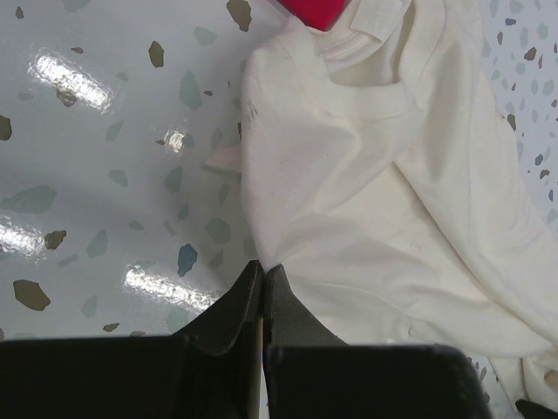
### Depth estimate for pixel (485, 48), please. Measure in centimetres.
about 31 centimetres

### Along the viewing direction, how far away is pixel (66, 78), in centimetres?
about 17 centimetres

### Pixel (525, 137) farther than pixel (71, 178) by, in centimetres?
about 17 centimetres

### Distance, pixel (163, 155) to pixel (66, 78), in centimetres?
about 6 centimetres

